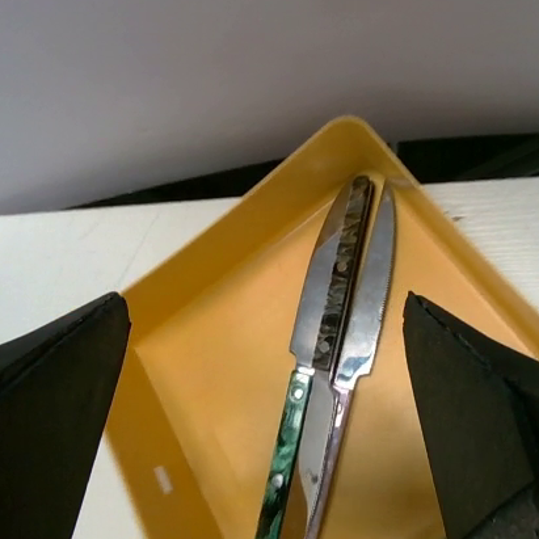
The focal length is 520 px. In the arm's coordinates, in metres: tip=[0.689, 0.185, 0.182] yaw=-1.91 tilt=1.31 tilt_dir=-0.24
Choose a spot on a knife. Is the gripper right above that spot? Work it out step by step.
Knife: at (328, 285)
Where the gripper would land: (375, 385)
Offset right in the image ≈ -0.023 m
Offset up in the image ≈ 0.058 m
Image right, in the arm's axes = (cos(yaw), sin(yaw)) = (cos(-1.91), sin(-1.91)) = (-0.333, -0.943)
Image up, in the arm's axes = (-sin(yaw), cos(yaw)) = (0.943, -0.333)
Move = offset right · image right + offset up · image up = -0.023 · (-0.333, -0.943) + 0.058 · (0.943, -0.333) = (0.062, 0.002) m
Goal = tip + move = (0.689, 0.185) + (0.062, 0.002) = (0.751, 0.187) m
Distance to move = √(0.062² + 0.002²) = 0.062 m
Lined up (within 0.02 m)? 0.062 ≥ 0.02, so no
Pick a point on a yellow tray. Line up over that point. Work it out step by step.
Yellow tray: at (194, 419)
Where the gripper would land: (375, 385)
Offset right in the image ≈ -0.110 m
Offset up in the image ≈ -0.015 m
Image right, in the arm's axes = (cos(yaw), sin(yaw)) = (cos(-1.91), sin(-1.91)) = (-0.333, -0.943)
Image up, in the arm's axes = (-sin(yaw), cos(yaw)) = (0.943, -0.333)
Move = offset right · image right + offset up · image up = -0.110 · (-0.333, -0.943) + (-0.015) · (0.943, -0.333) = (0.022, 0.109) m
Goal = tip + move = (0.689, 0.185) + (0.022, 0.109) = (0.711, 0.294) m
Distance to move = √(0.022² + 0.109²) = 0.111 m
Lined up before moving (within 0.02 m)? 0.111 ≥ 0.02, so no
